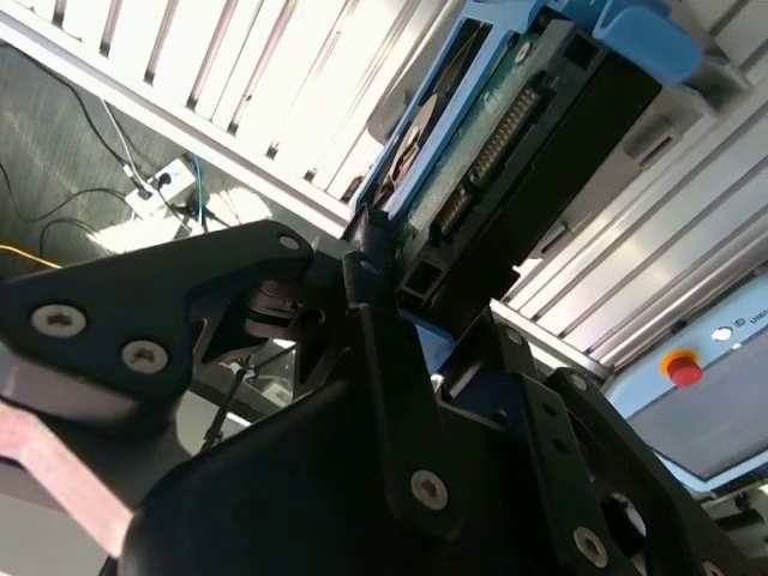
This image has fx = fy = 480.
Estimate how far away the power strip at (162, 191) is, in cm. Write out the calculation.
True span ≈ 8.1 cm
Edge pixels: (152, 177), (170, 201)
Span in pixels = √((170 - 152)² + (201 - 177)²) = 30 px
Depth = focal length × true span / span in pixels = 480 × 8.1 / 30 = 129.6 cm
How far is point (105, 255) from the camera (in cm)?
153.3
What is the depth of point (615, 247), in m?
0.46
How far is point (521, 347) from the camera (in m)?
0.12
